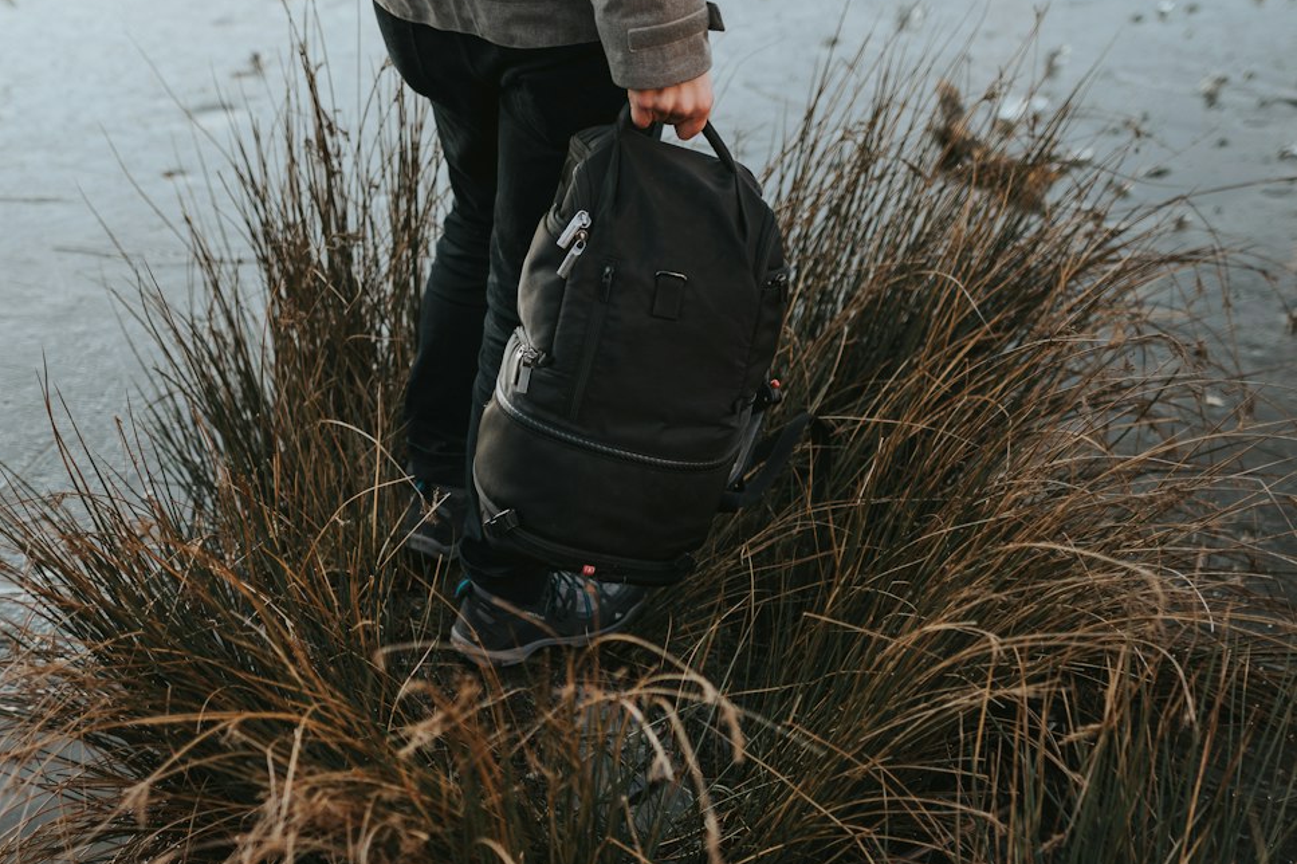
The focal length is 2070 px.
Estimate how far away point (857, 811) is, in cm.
213.4
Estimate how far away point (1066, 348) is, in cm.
255.5
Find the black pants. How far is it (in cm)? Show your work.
Location: (486, 235)
Edge pixels: (464, 569), (503, 47)
Span in pixels = √((503 − 464)² + (569 − 47)²) = 523 px
Physical span ≈ 57.0 cm
Depth = focal length × physical span / span in pixels = 2070 × 57.0 / 523 = 225.6 cm
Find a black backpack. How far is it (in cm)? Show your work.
Location: (635, 361)
Edge pixels: (592, 573), (704, 130)
Span in pixels = √((704 − 592)² + (573 − 130)²) = 457 px
Physical span ≈ 45.0 cm
Depth = focal length × physical span / span in pixels = 2070 × 45.0 / 457 = 203.8 cm
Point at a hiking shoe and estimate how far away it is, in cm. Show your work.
Location: (546, 621)
Edge pixels: (451, 636), (647, 600)
Span in pixels = √((647 − 451)² + (636 − 600)²) = 199 px
Physical span ≈ 22.5 cm
Depth = focal length × physical span / span in pixels = 2070 × 22.5 / 199 = 234.0 cm
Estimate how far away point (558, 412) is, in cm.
205.2
